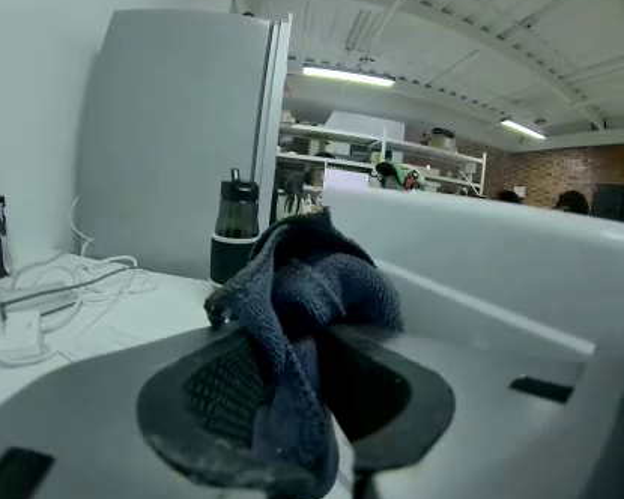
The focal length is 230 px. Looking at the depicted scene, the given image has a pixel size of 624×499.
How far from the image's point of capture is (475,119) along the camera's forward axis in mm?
3412

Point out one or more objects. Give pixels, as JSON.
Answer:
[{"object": "dark blue cloth", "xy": [312, 292]}]

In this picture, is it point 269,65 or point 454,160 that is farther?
point 454,160

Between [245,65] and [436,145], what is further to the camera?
[436,145]

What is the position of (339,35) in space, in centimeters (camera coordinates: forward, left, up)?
(198.4, -39.4, 251.4)

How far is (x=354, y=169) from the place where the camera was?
3113 mm

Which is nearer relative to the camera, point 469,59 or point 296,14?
point 296,14

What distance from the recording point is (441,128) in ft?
10.22

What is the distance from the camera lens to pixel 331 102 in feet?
10.53

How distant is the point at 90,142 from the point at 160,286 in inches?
17.44

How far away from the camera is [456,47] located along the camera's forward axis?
5.902ft

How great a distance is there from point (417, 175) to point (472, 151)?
137.26 inches

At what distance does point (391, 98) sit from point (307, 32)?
71.31 inches

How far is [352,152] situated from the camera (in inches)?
137.20

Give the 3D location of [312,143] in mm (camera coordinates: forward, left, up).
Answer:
(3172, -21, 1590)

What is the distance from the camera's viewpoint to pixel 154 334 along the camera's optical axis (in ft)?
1.04

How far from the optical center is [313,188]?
296.0cm

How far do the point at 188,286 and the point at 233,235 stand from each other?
0.754ft
